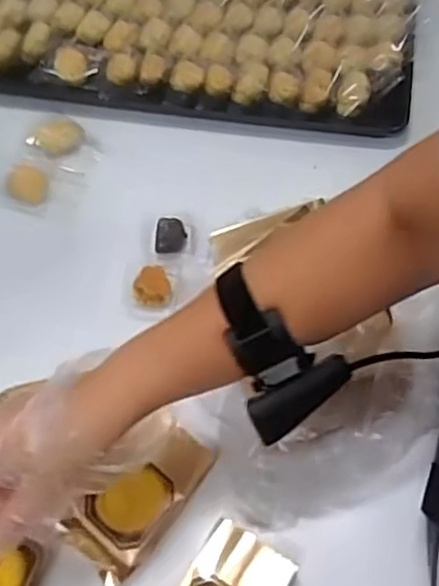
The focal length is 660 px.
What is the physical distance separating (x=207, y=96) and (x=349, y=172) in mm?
183

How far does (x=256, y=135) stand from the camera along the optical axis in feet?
2.40

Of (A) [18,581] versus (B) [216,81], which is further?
(B) [216,81]

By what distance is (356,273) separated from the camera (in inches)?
15.32

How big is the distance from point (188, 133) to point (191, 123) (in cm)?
1.2

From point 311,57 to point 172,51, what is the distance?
16.6 cm

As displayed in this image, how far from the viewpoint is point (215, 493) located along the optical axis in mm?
555

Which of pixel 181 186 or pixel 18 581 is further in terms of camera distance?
pixel 181 186

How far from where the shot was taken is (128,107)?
757 millimetres

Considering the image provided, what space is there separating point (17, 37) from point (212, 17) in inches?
9.19

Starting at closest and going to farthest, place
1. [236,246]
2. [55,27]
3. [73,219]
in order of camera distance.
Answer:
[236,246]
[73,219]
[55,27]

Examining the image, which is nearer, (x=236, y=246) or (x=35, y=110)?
(x=236, y=246)

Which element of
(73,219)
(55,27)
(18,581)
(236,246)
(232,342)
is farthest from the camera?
(55,27)

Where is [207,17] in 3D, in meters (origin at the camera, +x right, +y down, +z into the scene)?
(-0.017, -0.339, 0.774)

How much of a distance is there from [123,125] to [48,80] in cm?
11.2

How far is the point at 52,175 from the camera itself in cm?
71.3

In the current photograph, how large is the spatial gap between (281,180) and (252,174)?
0.04 m

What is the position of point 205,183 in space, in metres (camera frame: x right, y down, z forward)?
(-0.015, -0.121, 0.720)

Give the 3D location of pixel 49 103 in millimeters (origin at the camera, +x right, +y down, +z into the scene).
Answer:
(-200, -225, 776)

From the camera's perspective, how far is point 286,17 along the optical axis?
2.491 ft

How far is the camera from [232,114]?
0.73 meters

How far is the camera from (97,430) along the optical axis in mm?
409

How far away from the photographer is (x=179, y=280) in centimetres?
63.2
